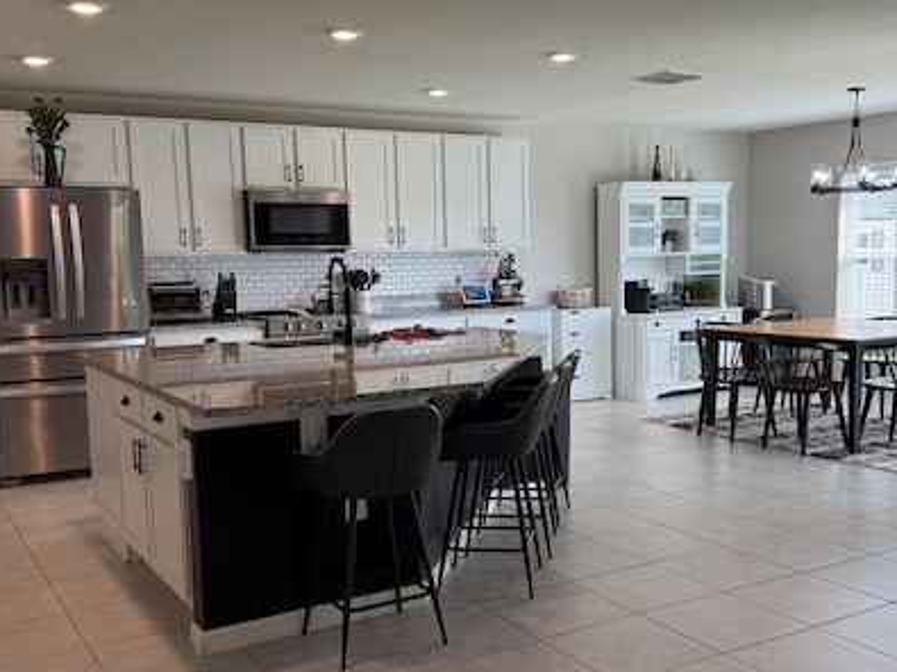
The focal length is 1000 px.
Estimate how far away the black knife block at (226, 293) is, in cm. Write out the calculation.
Edge pixels: (224, 272), (225, 321)
Physical span ≈ 34.9 cm
Span in the image = √((225 − 224)² + (321 − 272)²) = 49 px
Depth = focal length × physical span ÷ span in the image = 1000 × 34.9 ÷ 49 = 712.2 cm
